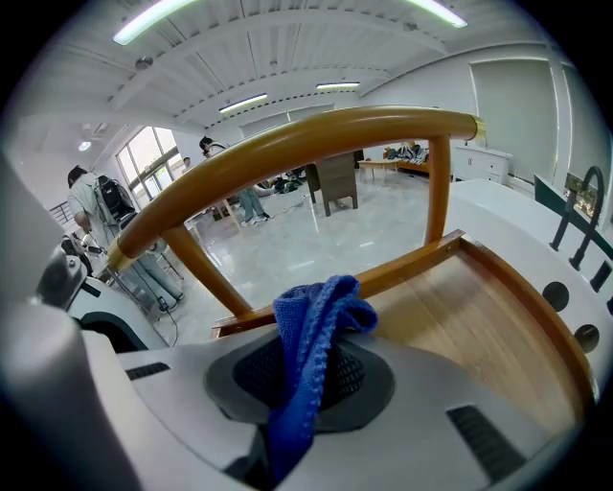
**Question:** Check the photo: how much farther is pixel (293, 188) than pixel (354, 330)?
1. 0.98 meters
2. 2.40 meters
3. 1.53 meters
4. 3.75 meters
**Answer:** 4.

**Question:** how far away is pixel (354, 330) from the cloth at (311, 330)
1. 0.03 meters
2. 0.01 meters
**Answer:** 1.

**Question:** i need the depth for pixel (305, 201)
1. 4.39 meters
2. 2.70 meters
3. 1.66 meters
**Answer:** 2.

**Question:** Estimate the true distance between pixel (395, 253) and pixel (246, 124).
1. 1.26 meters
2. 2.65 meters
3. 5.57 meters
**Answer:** 3.

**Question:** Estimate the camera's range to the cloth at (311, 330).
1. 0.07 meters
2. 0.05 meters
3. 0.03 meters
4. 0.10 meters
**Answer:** 1.

